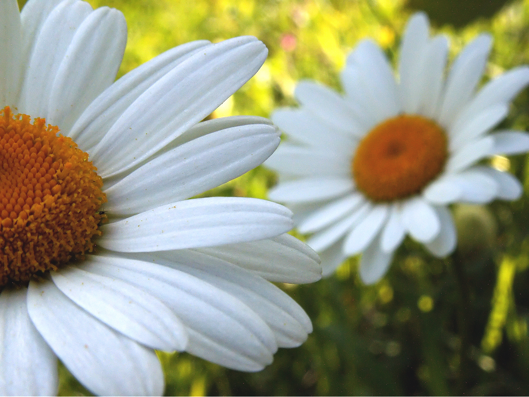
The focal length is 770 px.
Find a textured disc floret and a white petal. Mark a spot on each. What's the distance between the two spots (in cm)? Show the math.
Textured disc floret: pixel (399, 158), depth ≈ 13.0 cm
White petal: pixel (197, 224), depth ≈ 7.6 cm
Gap across the image ≈ 3.1 cm
Depth gap = 13.0 − 7.6 = 5.4 cm
Straight-line distance = √(gap across the image² + depth gap²) = √(3.1² + 5.4²) = 6.2 cm
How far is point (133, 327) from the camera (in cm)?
7.1
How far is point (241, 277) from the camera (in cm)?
7.9
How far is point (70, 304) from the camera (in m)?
0.076
